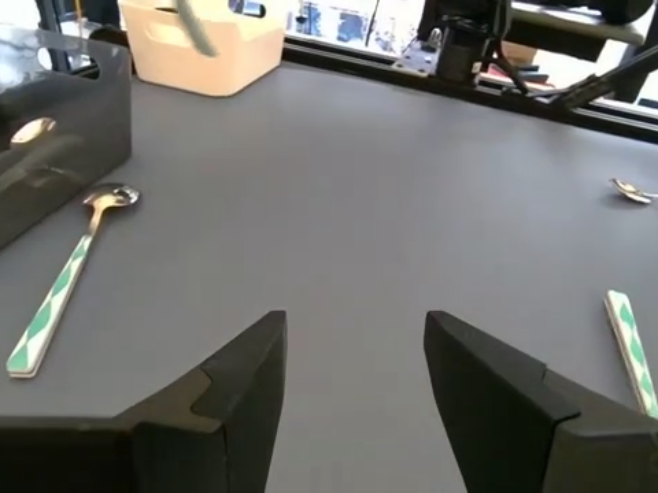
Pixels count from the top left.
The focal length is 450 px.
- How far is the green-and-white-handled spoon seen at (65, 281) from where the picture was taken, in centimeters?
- Roughly 23.5 centimeters.
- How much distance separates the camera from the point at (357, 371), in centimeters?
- Roughly 22.4 centimeters.
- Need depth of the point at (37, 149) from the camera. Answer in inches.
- Roughly 10.3 inches.
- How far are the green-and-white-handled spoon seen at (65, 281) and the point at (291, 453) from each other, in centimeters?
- Roughly 15.3 centimeters.
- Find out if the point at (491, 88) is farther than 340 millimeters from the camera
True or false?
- True.
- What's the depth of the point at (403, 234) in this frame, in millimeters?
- Roughly 328 millimeters.
